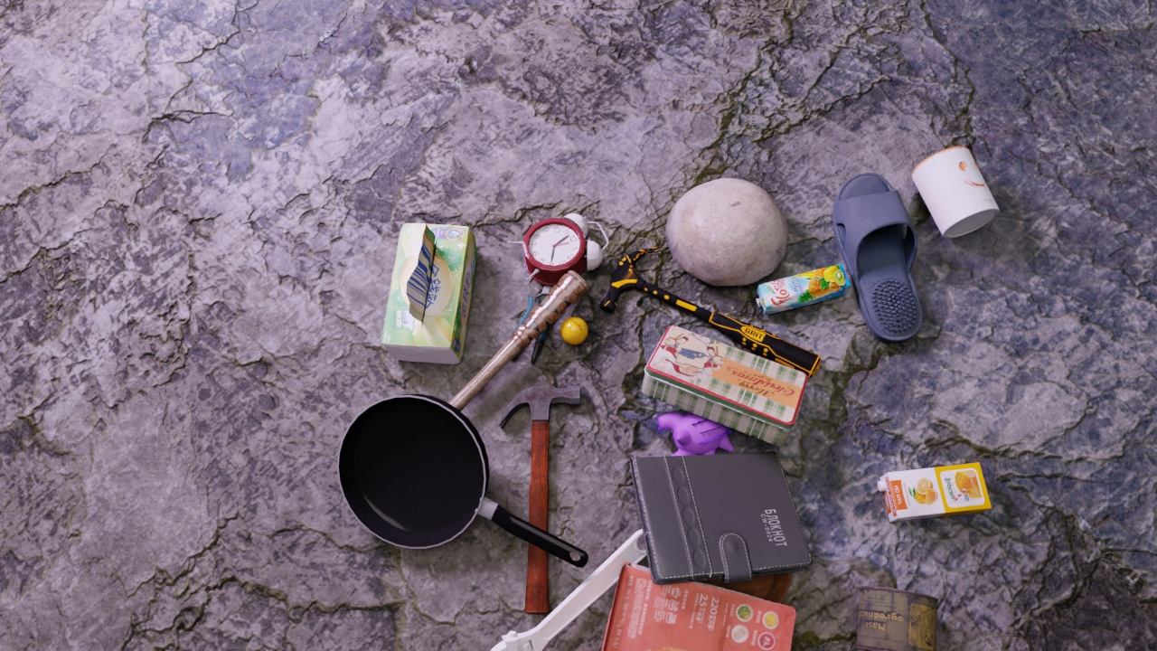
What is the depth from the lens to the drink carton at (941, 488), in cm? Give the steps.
Edge pixels: (883, 497), (985, 484)
True size across the view ~ 13.2 cm
Apparent size = sqrt((985 - 883)**2 + (497 - 484)**2) = 103 px
Focal length ~ 830 px
Distance = focal length * true size / apparent size = 830 * 13.2 / 103 = 106.4 cm
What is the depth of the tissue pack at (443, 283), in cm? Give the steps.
Edge pixels: (442, 224), (419, 362)
True size across the view ~ 19.7 cm
Apparent size = sqrt((442 - 419)**2 + (362 - 224)**2) = 140 px
Distance = focal length * true size / apparent size = 830 * 19.7 / 140 = 116.8 cm
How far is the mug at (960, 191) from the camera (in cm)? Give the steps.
Edge pixels: (935, 152), (975, 230)
True size across the view ~ 12.5 cm
Apparent size = sqrt((975 - 935)**2 + (230 - 152)**2) = 88 px
Distance = focal length * true size / apparent size = 830 * 12.5 / 88 = 117.9 cm
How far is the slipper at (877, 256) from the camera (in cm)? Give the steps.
Edge pixels: (857, 175), (907, 339)
True size across the view ~ 24.0 cm
Apparent size = sqrt((907 - 857)**2 + (339 - 175)**2) = 171 px
Distance = focal length * true size / apparent size = 830 * 24.0 / 171 = 116.5 cm
